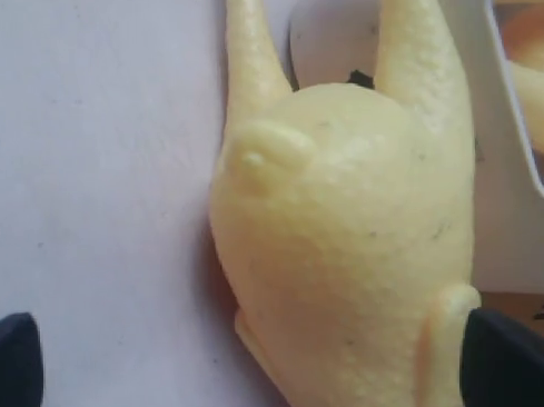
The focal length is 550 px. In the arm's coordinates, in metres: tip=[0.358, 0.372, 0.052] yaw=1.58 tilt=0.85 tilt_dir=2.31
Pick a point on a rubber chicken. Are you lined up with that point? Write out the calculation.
Rubber chicken: at (342, 187)
Spot straight below the gripper: (105, 331)
Offset right in the picture ~ 0.028 m
Offset up in the picture ~ 0.040 m
Picture right, in the arm's axes = (cos(yaw), sin(yaw)) = (cos(1.58), sin(1.58)) = (-0.009, 1.000)
Picture up, in the arm's axes = (-sin(yaw), cos(yaw)) = (-1.000, -0.009)
Move = offset right * picture right + offset up * picture up = 0.028 * (-0.009, 1.000) + 0.040 * (-1.000, -0.009) = (-0.040, 0.028) m
Target = tip + move = (0.358, 0.372) + (-0.040, 0.028) = (0.318, 0.400) m
Length of the move = sqrt((-0.040)**2 + 0.028**2) = 0.049 m
Lined up (within 0.02 m)? 0.049 >= 0.02, so no
